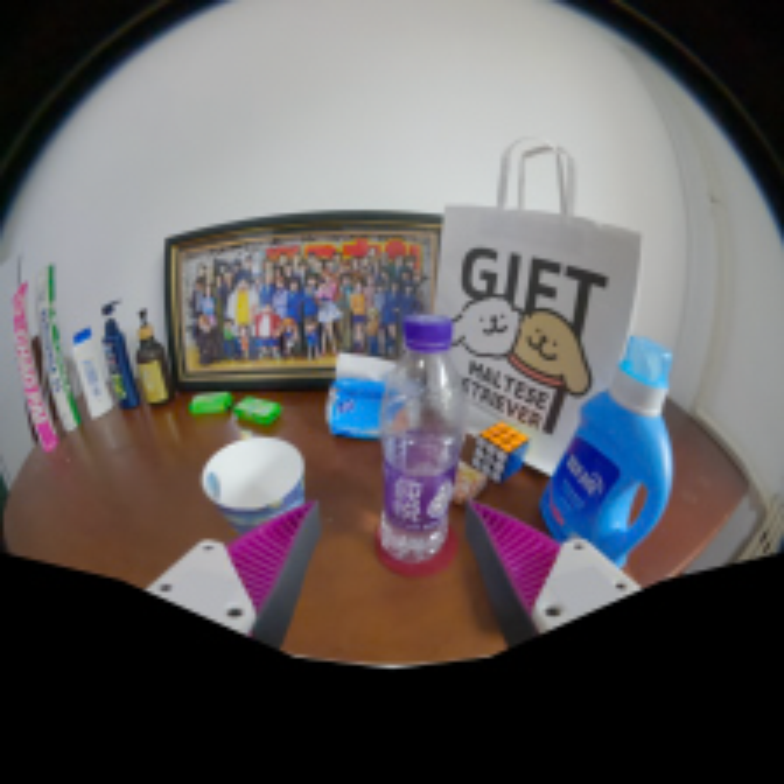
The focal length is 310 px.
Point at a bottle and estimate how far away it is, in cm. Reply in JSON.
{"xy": [421, 404], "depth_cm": 19.7}
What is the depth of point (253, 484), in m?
0.282
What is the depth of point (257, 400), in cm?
50.5
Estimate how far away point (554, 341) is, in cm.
33.6
